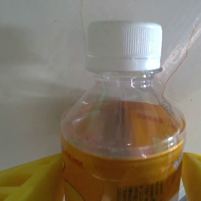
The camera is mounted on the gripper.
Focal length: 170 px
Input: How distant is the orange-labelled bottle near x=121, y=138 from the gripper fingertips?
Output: About 32 mm.
